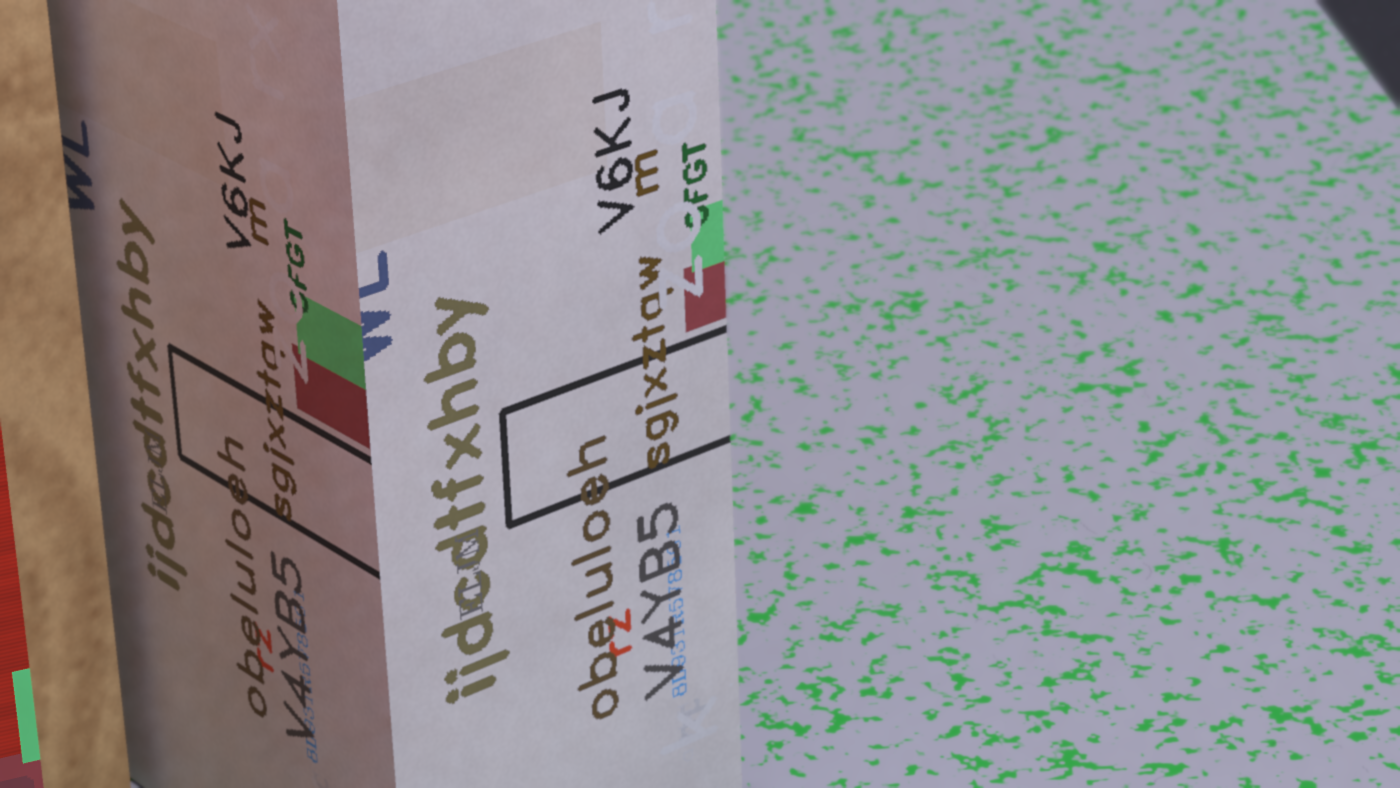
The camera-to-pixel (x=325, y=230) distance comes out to 0.59 meters.
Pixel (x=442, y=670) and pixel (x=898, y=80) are 0.38 meters apart.
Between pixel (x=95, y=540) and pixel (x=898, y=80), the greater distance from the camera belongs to pixel (x=898, y=80).
